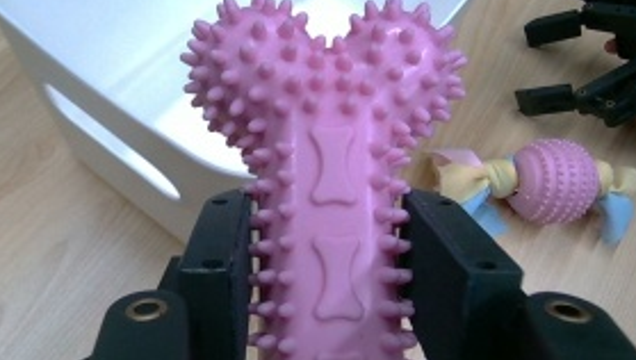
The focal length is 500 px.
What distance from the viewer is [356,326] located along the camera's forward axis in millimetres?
84

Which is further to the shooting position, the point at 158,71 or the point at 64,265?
the point at 158,71

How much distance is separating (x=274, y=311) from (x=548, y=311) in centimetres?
4.2

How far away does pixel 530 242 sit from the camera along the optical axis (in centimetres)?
35.5

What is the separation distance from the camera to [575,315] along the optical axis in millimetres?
71

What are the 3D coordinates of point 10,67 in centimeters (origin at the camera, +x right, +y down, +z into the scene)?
(-22.0, -8.1, 33.9)

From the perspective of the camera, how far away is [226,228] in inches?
3.32

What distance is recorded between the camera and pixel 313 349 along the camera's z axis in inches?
3.23

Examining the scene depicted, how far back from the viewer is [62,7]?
0.266 metres

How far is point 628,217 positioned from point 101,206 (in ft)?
1.158

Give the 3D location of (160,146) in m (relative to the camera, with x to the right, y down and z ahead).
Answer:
(-0.059, -0.012, 0.181)

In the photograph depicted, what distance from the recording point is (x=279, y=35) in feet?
0.377

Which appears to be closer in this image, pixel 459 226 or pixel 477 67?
pixel 459 226

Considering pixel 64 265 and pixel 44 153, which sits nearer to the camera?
pixel 64 265

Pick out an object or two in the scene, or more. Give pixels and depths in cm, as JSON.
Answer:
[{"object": "pink spiked bone toy", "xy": [324, 210], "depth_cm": 9.3}, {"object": "white bin", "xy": [137, 39], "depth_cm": 33.5}]

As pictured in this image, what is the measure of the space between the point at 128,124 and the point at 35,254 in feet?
0.516

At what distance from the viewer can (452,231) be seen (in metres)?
0.086

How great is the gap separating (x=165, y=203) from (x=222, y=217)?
168mm
